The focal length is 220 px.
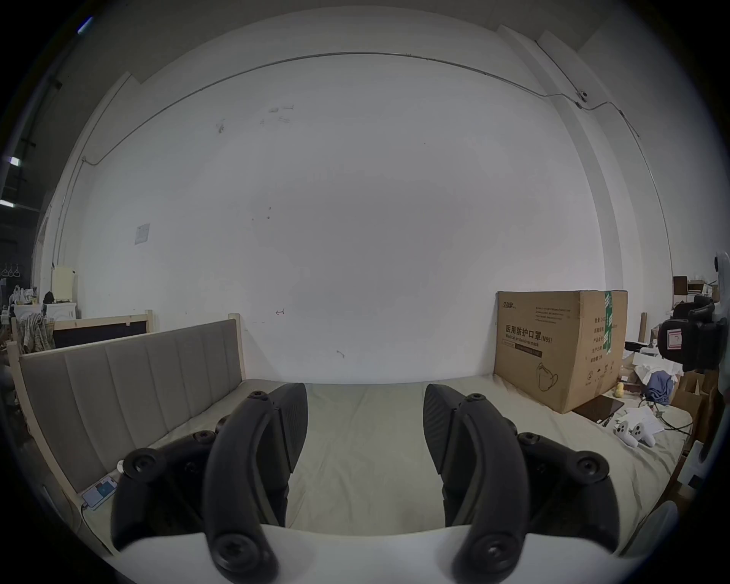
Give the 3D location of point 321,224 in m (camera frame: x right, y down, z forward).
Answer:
(-0.245, -0.381, 1.143)

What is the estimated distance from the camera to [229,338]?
0.983m

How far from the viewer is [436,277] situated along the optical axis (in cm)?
114.4

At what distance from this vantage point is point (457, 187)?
114.6 centimetres

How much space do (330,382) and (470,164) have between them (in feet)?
5.274

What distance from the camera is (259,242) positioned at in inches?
44.80

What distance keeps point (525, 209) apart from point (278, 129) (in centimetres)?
179.4

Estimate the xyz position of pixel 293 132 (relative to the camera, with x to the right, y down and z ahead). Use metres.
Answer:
(-0.486, -1.092, 1.152)

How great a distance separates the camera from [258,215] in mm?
1140

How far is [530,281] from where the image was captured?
3.736ft

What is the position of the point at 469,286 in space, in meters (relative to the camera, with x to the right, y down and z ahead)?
(0.593, -0.037, 1.144)

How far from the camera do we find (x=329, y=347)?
1.135m

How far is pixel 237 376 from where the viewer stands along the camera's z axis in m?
1.009

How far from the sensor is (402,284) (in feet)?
3.750

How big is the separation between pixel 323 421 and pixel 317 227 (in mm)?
955

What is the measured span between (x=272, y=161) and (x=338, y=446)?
153.9 centimetres

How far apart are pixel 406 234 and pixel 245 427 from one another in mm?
1177

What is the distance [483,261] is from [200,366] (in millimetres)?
1542
